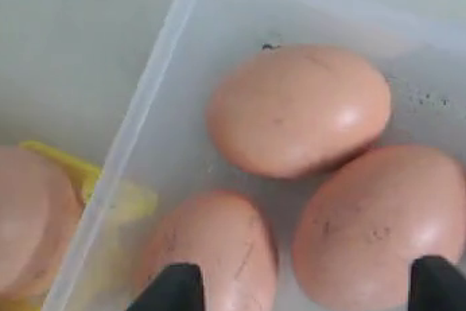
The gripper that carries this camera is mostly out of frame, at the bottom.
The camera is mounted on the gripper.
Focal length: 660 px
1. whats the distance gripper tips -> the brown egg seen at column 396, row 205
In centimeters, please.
6.6
